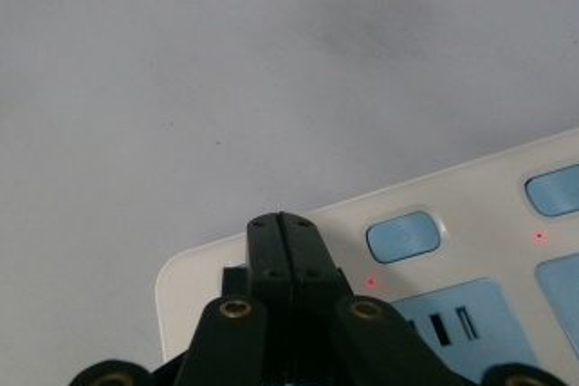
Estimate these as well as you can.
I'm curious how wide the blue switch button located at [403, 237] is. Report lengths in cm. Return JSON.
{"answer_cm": 1.1}
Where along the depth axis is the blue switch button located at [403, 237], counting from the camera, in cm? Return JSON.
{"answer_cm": 10.6}
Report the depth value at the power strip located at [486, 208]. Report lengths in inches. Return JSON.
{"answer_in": 4.0}
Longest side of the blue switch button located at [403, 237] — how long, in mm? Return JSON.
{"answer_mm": 19}
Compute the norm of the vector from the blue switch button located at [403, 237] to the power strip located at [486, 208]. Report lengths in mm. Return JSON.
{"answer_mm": 22}
